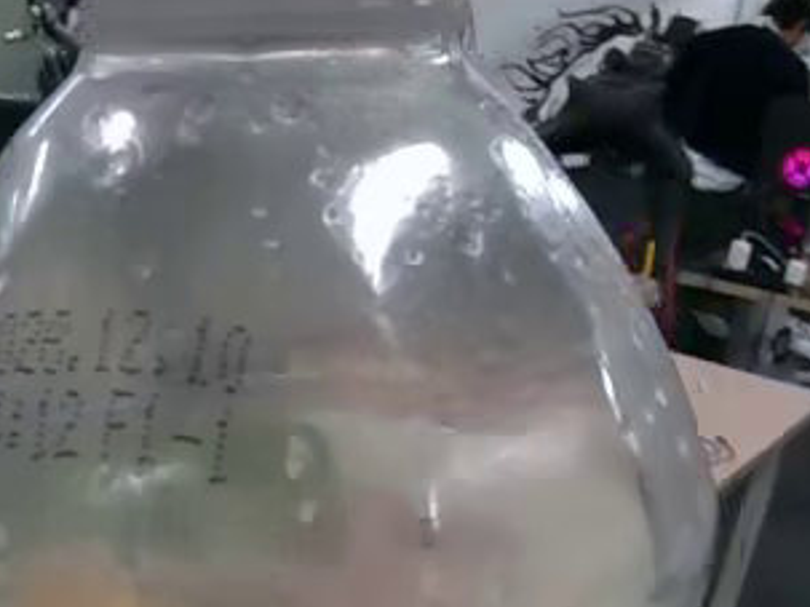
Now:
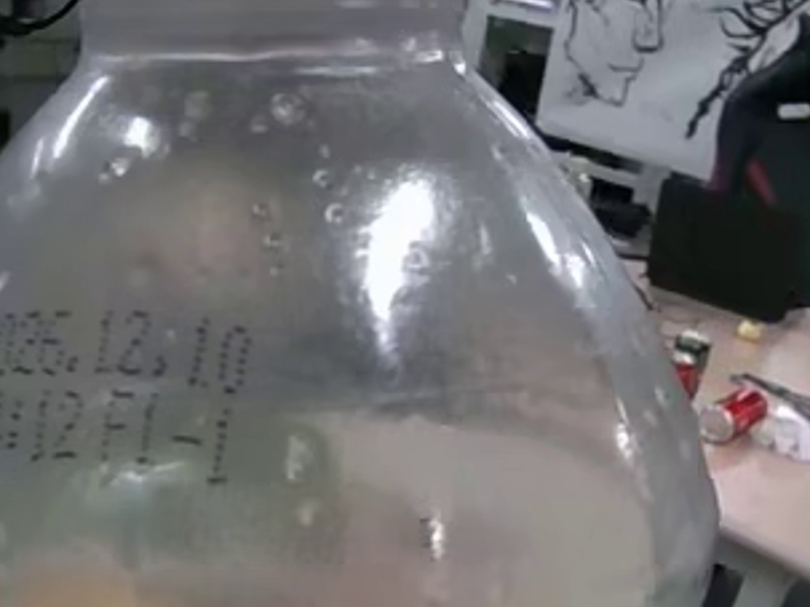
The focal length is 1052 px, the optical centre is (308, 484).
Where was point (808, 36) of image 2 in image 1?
[576, 94]
